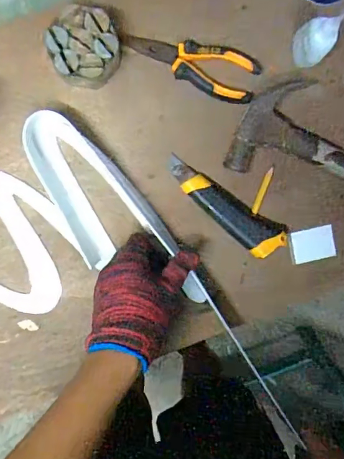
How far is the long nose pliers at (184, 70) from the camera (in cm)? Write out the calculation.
Opposite edges: (121, 40), (252, 93)
Actual size across the view ≈ 15.6 cm
Size in the image = √((252 − 121)² + (93 − 40)²) = 141 px
Focal length ≈ 440 px
Depth = focal length × actual size ÷ size in the image = 440 × 15.6 ÷ 141 = 48.7 cm
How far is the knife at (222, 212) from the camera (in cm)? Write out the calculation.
Opposite edges: (170, 171), (286, 244)
Actual size across the view ≈ 15.7 cm
Size in the image = √((286 − 170)² + (244 − 171)²) = 137 px
Depth = focal length × actual size ÷ size in the image = 440 × 15.7 ÷ 137 = 50.4 cm
